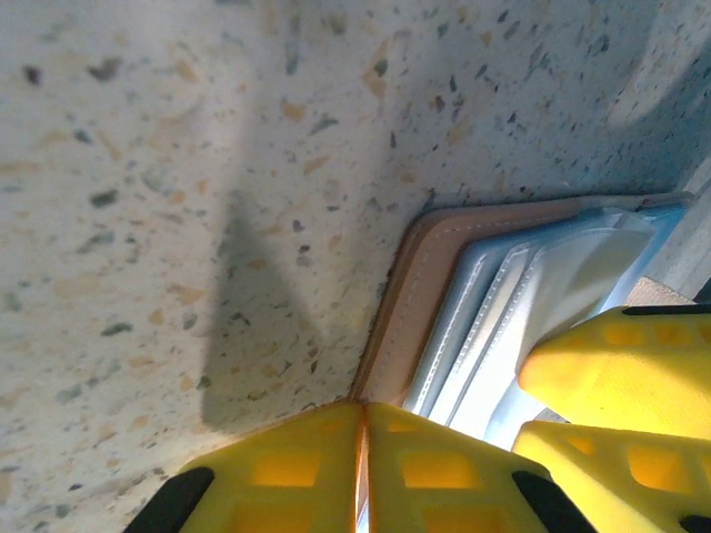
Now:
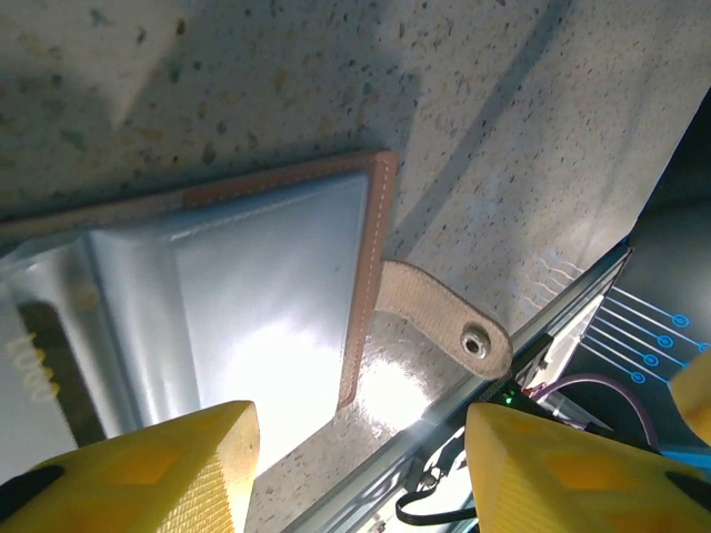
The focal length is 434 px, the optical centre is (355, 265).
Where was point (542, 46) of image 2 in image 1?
out of view
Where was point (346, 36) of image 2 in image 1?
[705, 129]
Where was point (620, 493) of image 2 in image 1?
on the gripper
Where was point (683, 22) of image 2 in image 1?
out of view
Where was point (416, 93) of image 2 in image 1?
[697, 169]
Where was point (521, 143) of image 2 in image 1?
[697, 217]
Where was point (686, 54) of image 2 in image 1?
out of view
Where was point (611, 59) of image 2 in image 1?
out of view
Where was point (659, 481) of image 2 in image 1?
on the gripper
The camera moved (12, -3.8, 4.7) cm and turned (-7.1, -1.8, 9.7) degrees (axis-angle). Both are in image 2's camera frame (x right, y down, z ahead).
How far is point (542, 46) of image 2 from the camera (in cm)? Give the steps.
Match in image 1: out of view, so can't triangulate
Depth by eye ≈ 15.1 cm
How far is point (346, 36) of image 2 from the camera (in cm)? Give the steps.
Match in image 1: (705, 129)
Lens distortion: small
Without the rotation = (705, 129) rotated by (7.1, 1.8, -9.7) degrees = (714, -2)
Disparity in x = 714 - 346 = 368 px
Pixels from centre = 714 - 355 = 359 px
Depth = (focal length × move right - pixels from centre × move ahead) / disparity = (434 × 12 - 359 × 4.7) / 368 = (5208 - 1687.3) / 368 = 3520.7 / 368 = 9.6 cm
